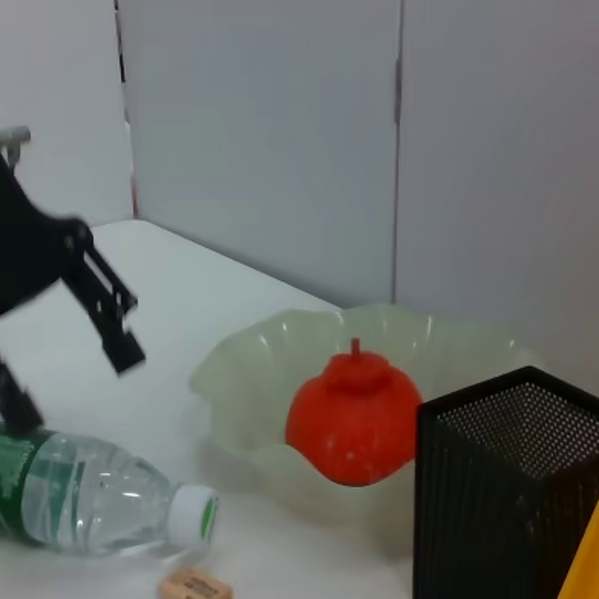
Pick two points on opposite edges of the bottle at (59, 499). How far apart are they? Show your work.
True size ≈ 6.3 cm
Endpoints: (50, 551), (72, 433)
Size in the image = √((72 - 50)² + (551 - 433)²) = 120 px
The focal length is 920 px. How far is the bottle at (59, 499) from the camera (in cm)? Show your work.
Distance from the camera = focal length × true size / size in the image = 920 × 6.3 / 120 = 48.3 cm
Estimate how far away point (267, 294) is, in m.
0.84
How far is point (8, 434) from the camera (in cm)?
51.5
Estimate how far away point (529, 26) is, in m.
0.59
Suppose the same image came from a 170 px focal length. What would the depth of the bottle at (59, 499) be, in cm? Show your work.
Distance from the camera = focal length × true size / size in the image = 170 × 6.3 / 120 = 8.9 cm
